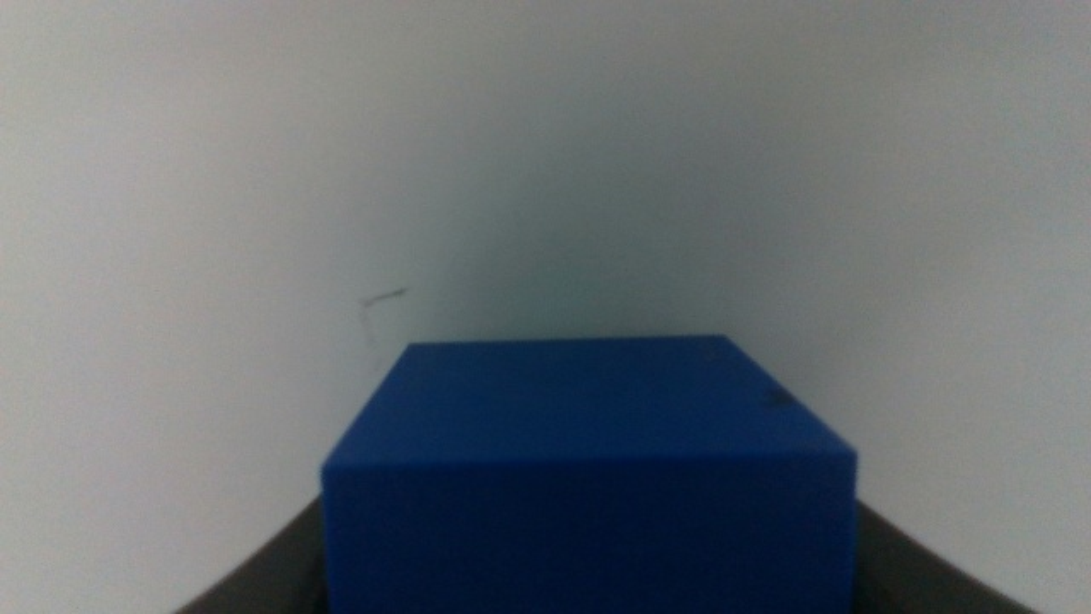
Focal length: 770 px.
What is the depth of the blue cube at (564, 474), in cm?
8.4
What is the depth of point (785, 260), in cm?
14.5
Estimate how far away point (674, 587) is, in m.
0.085
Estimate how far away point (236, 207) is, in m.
0.144
